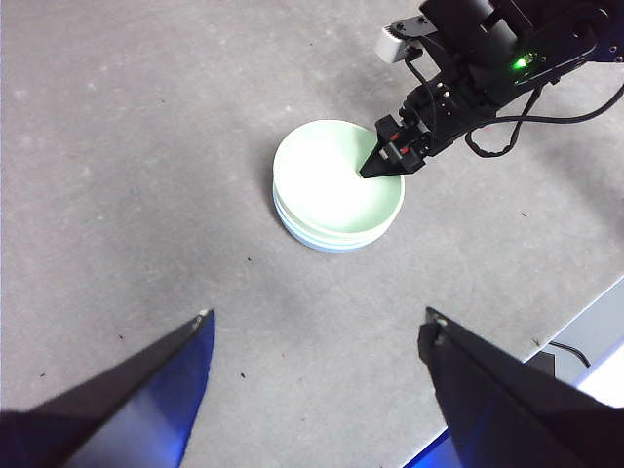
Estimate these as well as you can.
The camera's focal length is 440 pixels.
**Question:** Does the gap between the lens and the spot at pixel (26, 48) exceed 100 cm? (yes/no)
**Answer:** no

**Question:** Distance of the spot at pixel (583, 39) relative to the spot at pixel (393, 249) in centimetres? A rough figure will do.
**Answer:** Somewhere around 28 cm.

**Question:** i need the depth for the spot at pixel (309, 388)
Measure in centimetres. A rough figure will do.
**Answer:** Depth: 44 cm.

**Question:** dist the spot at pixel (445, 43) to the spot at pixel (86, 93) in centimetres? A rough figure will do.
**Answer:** The distance is about 44 cm.

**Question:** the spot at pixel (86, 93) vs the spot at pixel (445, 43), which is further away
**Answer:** The more distant is the spot at pixel (86, 93).

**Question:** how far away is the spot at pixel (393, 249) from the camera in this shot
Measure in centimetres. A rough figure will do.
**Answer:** It's roughly 53 cm from the lens.

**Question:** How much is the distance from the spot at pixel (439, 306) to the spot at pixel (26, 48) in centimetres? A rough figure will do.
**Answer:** Somewhere around 62 cm.

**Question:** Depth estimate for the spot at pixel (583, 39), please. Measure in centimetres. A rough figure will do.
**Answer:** About 31 cm.

